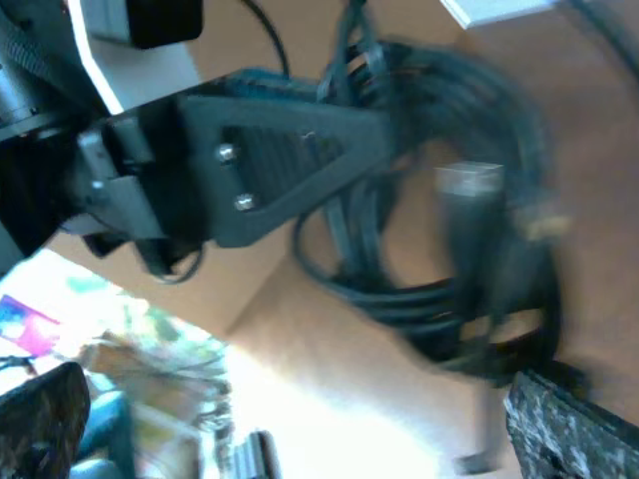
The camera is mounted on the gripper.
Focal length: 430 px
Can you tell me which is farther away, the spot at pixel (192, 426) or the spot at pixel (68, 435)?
the spot at pixel (192, 426)
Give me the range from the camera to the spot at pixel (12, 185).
~21.3 cm
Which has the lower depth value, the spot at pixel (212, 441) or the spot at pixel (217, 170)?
the spot at pixel (217, 170)
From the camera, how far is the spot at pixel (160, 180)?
~16.0 cm
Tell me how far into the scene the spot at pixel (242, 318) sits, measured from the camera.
~89.8 cm
